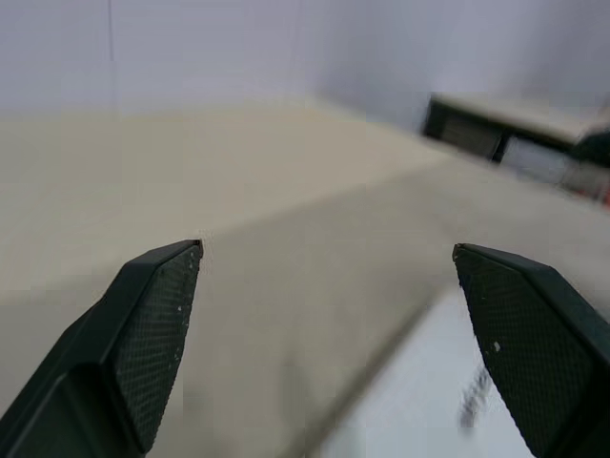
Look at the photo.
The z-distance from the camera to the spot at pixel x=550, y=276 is 7.4 centimetres.
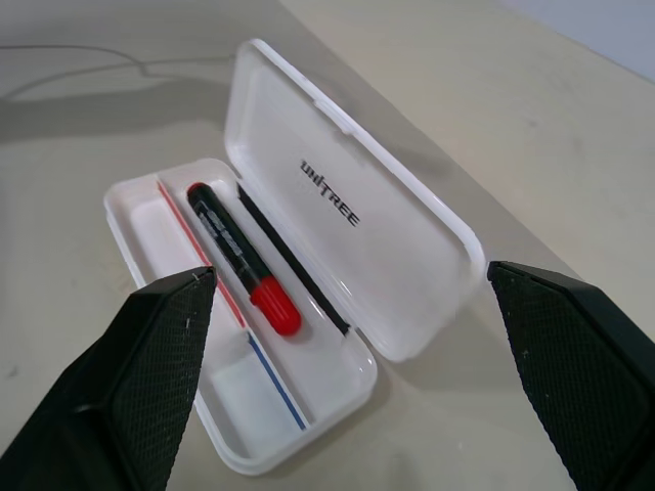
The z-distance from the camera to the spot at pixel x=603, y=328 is 6.5 centimetres.
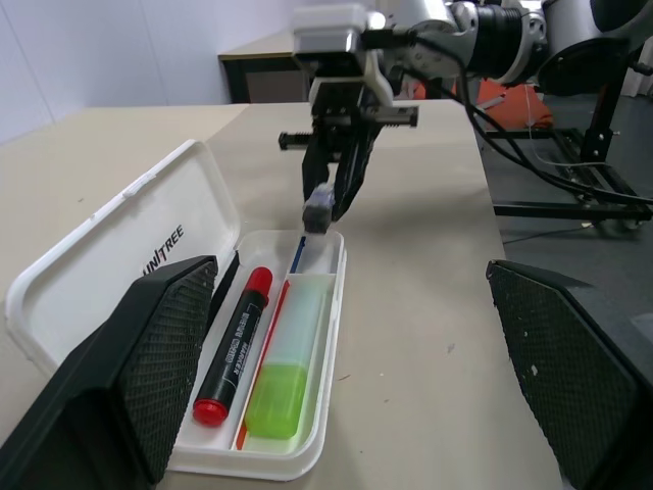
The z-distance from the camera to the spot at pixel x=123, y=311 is 6.8 centimetres.
